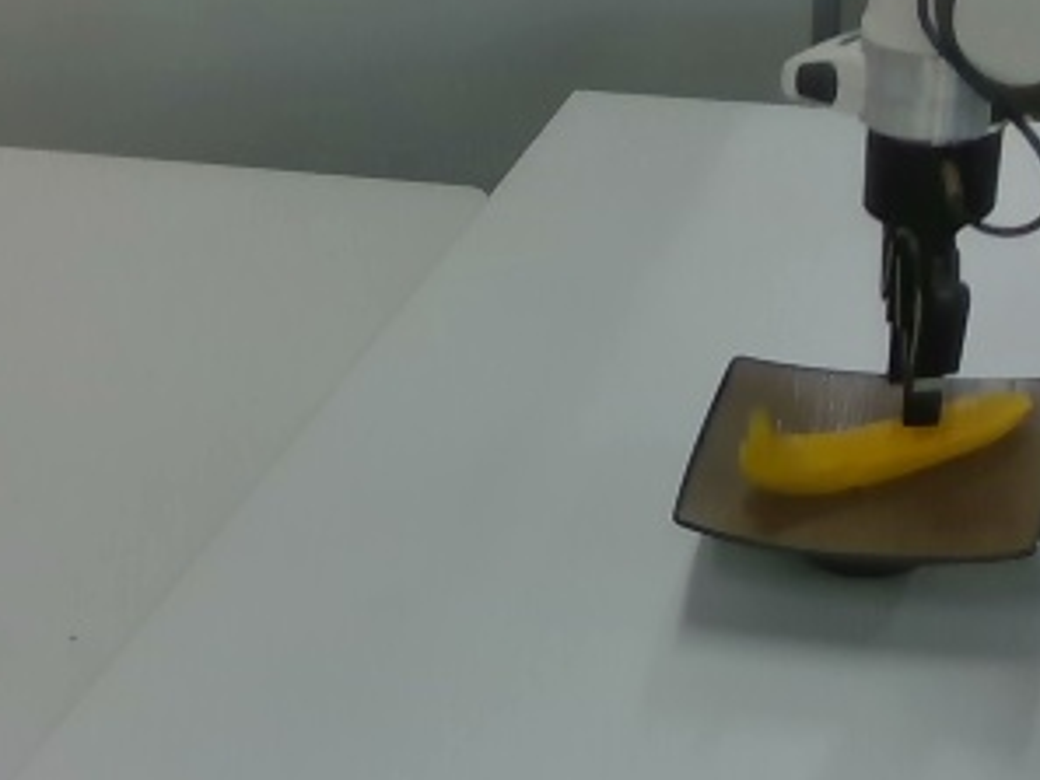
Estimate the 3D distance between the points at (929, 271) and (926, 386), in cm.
7.5
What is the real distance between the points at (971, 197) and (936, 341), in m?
0.081
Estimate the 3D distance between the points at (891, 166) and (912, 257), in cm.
6.1
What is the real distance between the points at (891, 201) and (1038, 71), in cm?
18.6
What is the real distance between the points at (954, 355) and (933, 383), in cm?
3.7
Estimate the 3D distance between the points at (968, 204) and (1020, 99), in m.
0.155
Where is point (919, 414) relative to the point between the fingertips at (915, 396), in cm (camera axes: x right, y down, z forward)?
-0.6, 1.5, -3.7
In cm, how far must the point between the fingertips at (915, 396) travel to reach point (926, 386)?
4.5
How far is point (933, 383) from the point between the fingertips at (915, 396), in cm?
4.7
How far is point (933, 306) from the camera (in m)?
1.193
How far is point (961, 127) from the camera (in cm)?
115.8
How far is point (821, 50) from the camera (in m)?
1.204
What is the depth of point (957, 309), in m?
1.195
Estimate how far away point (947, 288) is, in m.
1.194
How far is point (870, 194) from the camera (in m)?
1.215
